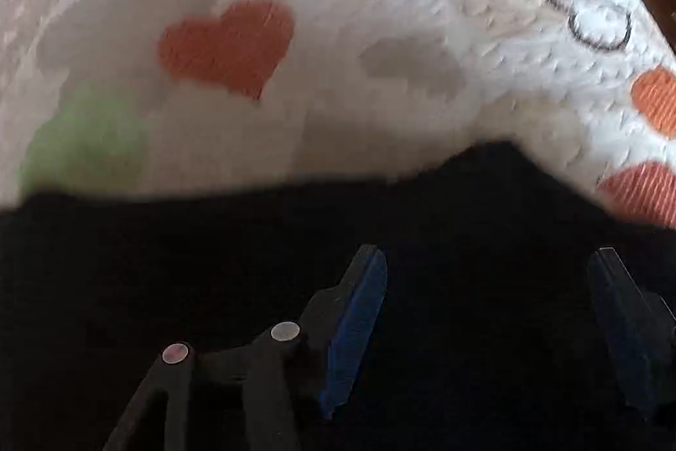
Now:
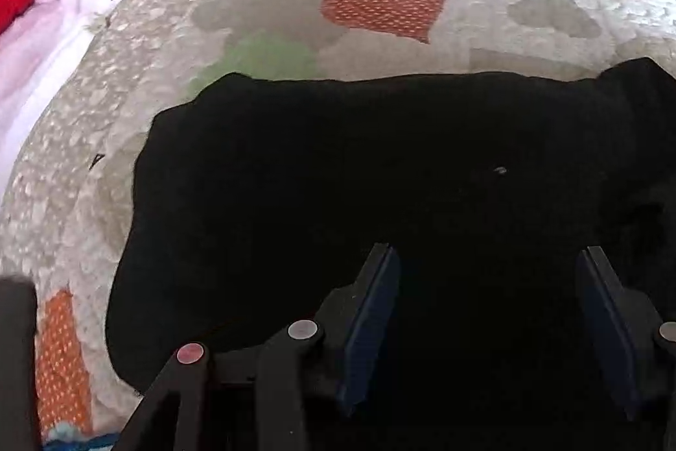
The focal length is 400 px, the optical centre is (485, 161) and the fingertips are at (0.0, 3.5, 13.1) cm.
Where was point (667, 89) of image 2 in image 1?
[534, 192]
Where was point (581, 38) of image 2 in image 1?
[440, 96]
